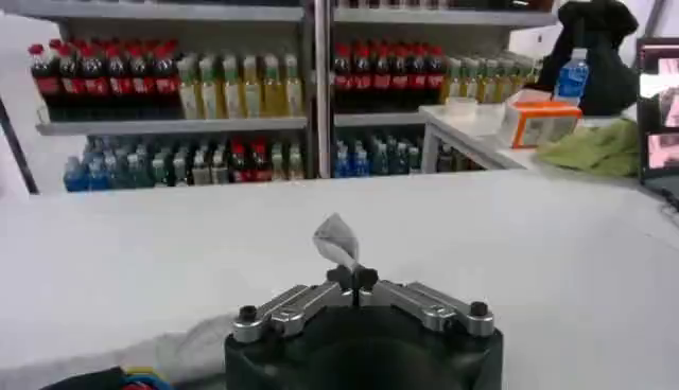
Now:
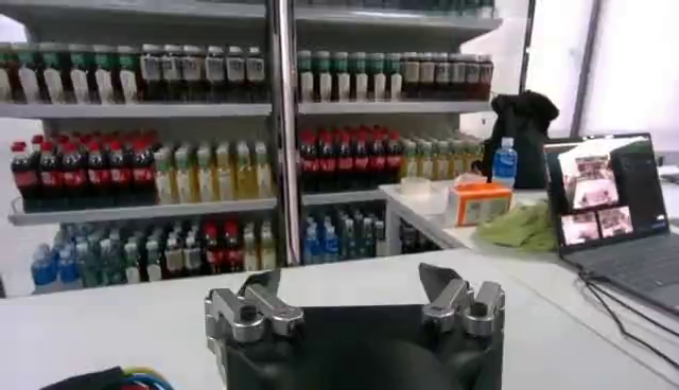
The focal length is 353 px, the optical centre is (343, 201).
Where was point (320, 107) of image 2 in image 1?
[358, 14]
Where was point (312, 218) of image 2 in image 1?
[342, 142]
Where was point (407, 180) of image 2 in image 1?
[452, 100]
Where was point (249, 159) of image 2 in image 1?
[278, 72]
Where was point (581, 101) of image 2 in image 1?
[657, 19]
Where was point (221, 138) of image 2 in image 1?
[247, 48]
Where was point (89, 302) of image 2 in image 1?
[119, 203]
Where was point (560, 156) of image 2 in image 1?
[659, 62]
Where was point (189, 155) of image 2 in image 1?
[214, 65]
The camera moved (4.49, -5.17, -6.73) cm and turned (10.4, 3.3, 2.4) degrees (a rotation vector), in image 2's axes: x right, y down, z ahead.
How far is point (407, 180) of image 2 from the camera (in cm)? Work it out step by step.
Same point in image 1: (452, 100)
Lens distortion: small
Corrected for the turn = (452, 100) rotated by (-10.4, -3.3, -2.4) degrees = (424, 164)
Disparity in x = 424 - 407 = 17 px
Pixels from centre = 424 - 343 = 81 px
Depth = (focal length × move right - pixels from centre × move ahead) / disparity = (353 × 4.49 - 81 × (-6.73)) / 17 = (1584.97 - (-545.13)) / 17 = 2130.1 / 17 = 125.3 cm
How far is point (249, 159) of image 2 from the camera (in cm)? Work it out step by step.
Same point in image 1: (278, 72)
Lens distortion: small
Corrected for the turn = (278, 72) rotated by (-10.4, -3.3, -2.4) degrees = (256, 143)
Disparity in y = 143 - 159 = -16 px
Pixels from centre = 143 - 201 = -58 px
Depth = (focal length × move down - pixels from centre × move ahead) / disparity = (353 × (-5.17) - (-58) × (-6.73)) / (-16) = (-1825.01 - 390.34) / (-16) = -2215.35 / (-16) = 138.5 cm
